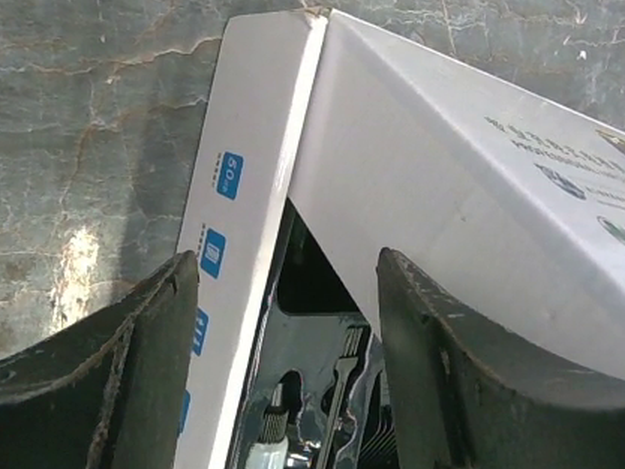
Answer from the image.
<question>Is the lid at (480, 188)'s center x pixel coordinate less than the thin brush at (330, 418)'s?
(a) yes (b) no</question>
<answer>b</answer>
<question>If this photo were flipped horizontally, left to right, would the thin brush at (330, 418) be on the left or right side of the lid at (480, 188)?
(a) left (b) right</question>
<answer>b</answer>
